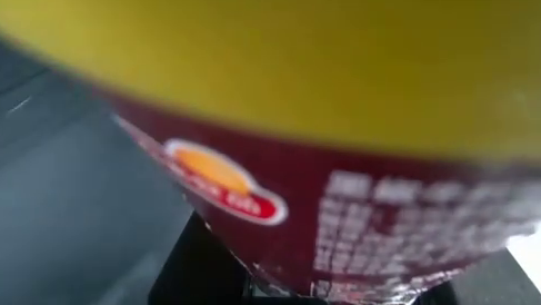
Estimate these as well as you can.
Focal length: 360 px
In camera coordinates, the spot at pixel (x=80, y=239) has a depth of 9.3 inches.
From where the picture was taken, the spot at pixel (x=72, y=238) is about 9.3 inches away.
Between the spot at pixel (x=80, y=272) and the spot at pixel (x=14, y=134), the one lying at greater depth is the spot at pixel (x=14, y=134).
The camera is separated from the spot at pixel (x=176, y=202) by 10.2 inches.
